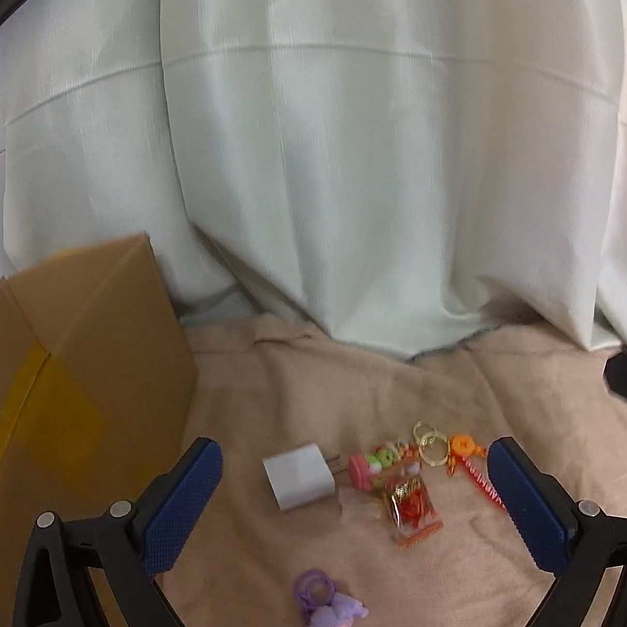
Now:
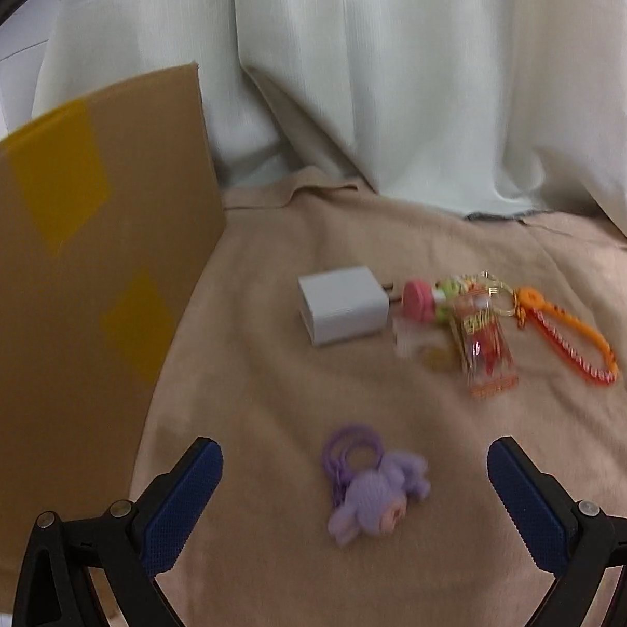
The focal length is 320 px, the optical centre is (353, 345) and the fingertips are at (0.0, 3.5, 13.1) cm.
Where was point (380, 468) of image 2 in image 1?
[331, 604]
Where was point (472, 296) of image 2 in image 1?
[403, 465]
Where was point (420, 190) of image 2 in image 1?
[369, 327]
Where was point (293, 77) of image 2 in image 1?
[239, 240]
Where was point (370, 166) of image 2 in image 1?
[320, 313]
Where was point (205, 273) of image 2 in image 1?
[185, 434]
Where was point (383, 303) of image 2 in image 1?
[329, 479]
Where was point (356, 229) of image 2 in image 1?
[311, 386]
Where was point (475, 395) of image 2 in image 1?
[404, 545]
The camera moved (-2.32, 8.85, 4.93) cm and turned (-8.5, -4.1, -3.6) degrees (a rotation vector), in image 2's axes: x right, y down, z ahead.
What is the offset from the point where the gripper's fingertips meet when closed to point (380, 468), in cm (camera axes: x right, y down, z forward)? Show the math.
Match in image 1: (331, 604)
Lens distortion: too large to triangulate
Estimated depth ≈ 13.0 cm
Right of the camera ≈ 1.2 cm
Down from the camera ≈ 5.3 cm
From the fingertips = (right, down, depth) − fingertips = (1.2, 5.3, 13.0) − (0.0, 3.5, 13.1) = (1.2, 1.8, -0.1) cm
Between the fingers? maybe
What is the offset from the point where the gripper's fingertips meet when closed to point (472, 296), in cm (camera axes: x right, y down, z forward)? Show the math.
Match in image 1: (403, 465)
Lens distortion: too large to triangulate
Estimated depth ≈ 18.5 cm
Right of the camera ≈ 7.3 cm
Down from the camera ≈ -3.0 cm
From the fingertips = (right, down, depth) − fingertips = (7.3, -3.0, 18.5) − (0.0, 3.5, 13.1) = (7.3, -6.5, 5.4) cm
Between the fingers? no
